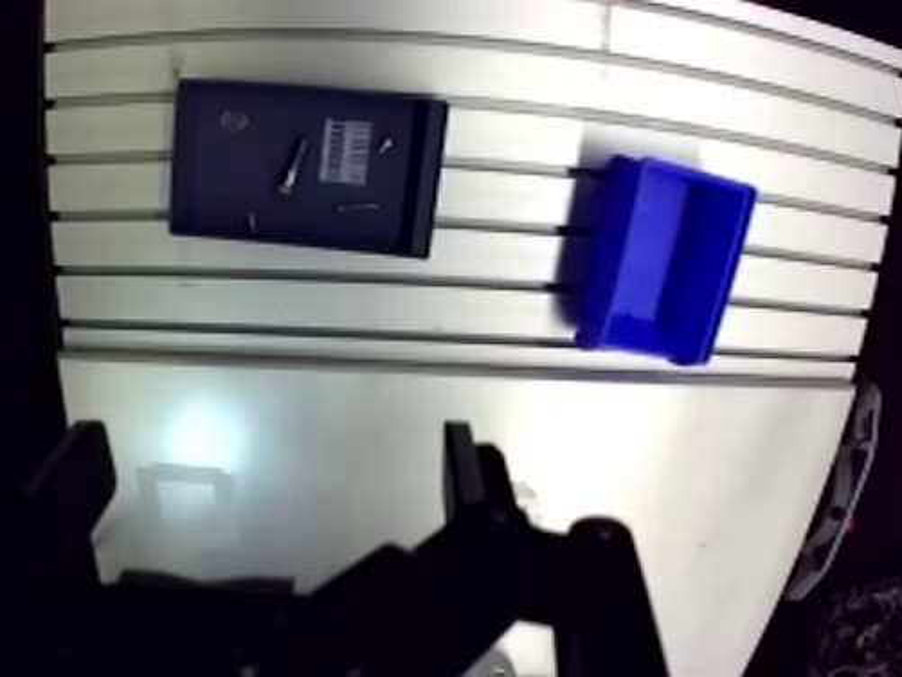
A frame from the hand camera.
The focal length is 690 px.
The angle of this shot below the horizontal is 70 degrees.
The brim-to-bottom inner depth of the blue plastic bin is 72 mm.
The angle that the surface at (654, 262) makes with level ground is 1 degree.
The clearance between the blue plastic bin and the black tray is 131 mm.
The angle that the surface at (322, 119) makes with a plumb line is 88 degrees.
